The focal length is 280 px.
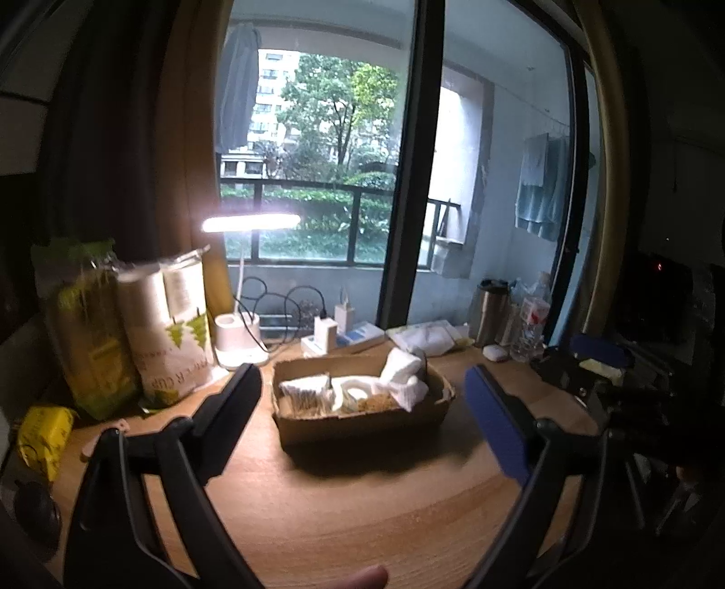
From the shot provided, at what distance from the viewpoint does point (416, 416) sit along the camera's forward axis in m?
0.364

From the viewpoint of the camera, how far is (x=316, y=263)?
0.732 m

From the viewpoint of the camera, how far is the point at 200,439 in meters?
0.067

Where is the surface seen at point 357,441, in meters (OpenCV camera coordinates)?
(-0.004, 0.214, 0.359)

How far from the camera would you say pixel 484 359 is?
605 millimetres

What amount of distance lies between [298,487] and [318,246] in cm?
57.4

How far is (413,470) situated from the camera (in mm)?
313

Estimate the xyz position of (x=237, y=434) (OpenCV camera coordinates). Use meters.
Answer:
(-0.047, 0.055, 0.089)

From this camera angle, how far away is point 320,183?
0.660m

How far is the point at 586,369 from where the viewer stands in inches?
4.98

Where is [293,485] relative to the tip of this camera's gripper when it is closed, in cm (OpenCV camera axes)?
(-8.0, 20.0, 14.1)

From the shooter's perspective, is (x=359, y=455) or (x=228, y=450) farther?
(x=359, y=455)

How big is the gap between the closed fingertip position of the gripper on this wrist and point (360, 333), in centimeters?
50.0

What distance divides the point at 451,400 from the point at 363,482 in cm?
17.3

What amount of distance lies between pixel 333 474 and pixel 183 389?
262 millimetres

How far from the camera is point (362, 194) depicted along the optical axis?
0.705 metres

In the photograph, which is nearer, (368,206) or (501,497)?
(501,497)

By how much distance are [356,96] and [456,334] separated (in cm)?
66.1

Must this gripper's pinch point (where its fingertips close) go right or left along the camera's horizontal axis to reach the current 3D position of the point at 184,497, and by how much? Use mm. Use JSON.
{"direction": "left", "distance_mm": 42}

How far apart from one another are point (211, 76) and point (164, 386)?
50.9 cm

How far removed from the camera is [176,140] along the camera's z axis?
336 millimetres

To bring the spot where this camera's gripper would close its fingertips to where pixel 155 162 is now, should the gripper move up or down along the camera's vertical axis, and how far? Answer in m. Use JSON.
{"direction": "up", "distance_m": 0.255}

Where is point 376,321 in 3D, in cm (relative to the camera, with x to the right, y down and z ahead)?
(4.9, 8.7, 81.9)

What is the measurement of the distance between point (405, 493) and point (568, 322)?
101.6 centimetres

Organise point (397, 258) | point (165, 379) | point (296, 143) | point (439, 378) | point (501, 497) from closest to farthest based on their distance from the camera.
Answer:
1. point (501, 497)
2. point (165, 379)
3. point (439, 378)
4. point (296, 143)
5. point (397, 258)

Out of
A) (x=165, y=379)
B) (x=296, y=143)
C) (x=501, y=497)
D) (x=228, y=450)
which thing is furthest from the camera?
(x=296, y=143)

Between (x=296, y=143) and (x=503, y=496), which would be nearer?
(x=503, y=496)
